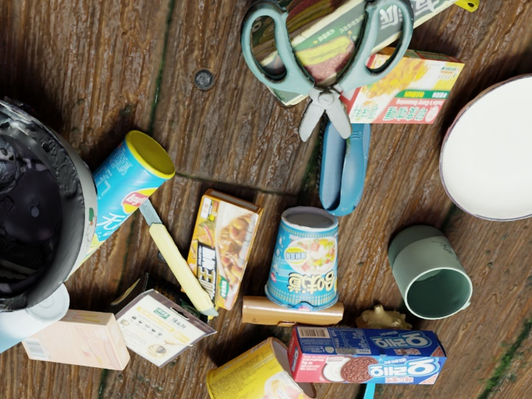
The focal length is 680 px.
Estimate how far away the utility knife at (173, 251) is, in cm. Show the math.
Edge pixels: (141, 205), (211, 318)
True size across the view ~ 17.2 cm
Apparent size = sqrt((211 - 141)**2 + (318 - 205)**2) = 133 px
Distance = focal length * true size / apparent size = 680 * 17.2 / 133 = 87.9 cm
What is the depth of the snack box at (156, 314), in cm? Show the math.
Edge pixels: (123, 293), (185, 350)
True size across the view ~ 11.7 cm
Apparent size = sqrt((185 - 123)**2 + (350 - 293)**2) = 84 px
Distance = focal length * true size / apparent size = 680 * 11.7 / 84 = 94.7 cm
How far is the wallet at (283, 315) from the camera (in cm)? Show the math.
Edge pixels: (242, 309), (343, 315)
True size across the view ~ 13.8 cm
Apparent size = sqrt((343 - 242)**2 + (315 - 309)**2) = 101 px
Distance = focal length * true size / apparent size = 680 * 13.8 / 101 = 92.9 cm
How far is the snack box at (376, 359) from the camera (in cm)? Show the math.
Edge pixels: (287, 354), (446, 359)
True size across the view ~ 21.7 cm
Apparent size = sqrt((446 - 287)**2 + (359 - 354)**2) = 159 px
Distance = focal length * true size / apparent size = 680 * 21.7 / 159 = 92.8 cm
